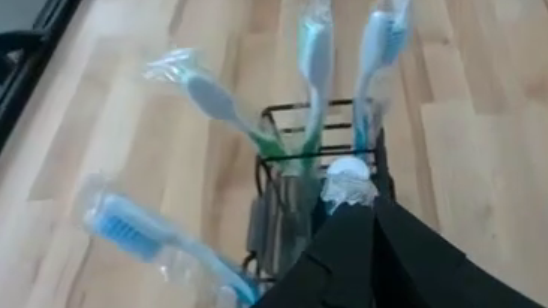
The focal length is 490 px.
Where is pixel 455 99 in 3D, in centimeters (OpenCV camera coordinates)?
(16.3, -4.9, 41.9)

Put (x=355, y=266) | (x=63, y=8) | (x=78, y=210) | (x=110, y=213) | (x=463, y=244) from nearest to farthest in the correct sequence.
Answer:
(x=355, y=266) < (x=110, y=213) < (x=463, y=244) < (x=78, y=210) < (x=63, y=8)

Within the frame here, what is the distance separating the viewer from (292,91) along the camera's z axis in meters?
0.472

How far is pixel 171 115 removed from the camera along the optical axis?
498mm

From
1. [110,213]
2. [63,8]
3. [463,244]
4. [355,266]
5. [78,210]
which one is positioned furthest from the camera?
[63,8]

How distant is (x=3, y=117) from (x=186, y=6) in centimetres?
23.7

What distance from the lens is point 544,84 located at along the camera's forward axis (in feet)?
1.325

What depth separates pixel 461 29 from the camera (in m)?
0.470

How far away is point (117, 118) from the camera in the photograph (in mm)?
514

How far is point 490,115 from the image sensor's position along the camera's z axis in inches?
15.79

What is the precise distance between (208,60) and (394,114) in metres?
0.218

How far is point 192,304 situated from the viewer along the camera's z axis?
0.371 m

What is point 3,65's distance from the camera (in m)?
0.589

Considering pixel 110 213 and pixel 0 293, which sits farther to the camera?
pixel 0 293

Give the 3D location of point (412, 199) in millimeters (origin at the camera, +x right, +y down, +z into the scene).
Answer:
(108, 36, 372)

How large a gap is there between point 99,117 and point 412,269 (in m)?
0.496

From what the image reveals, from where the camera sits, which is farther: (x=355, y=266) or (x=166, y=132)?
(x=166, y=132)

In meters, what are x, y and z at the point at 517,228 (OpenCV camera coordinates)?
(0.178, 0.054, 0.340)

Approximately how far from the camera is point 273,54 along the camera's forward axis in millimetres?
512

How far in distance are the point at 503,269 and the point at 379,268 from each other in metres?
0.283

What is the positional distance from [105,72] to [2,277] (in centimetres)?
24.1

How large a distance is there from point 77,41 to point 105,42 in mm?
43

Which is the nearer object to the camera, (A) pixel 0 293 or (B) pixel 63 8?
(A) pixel 0 293
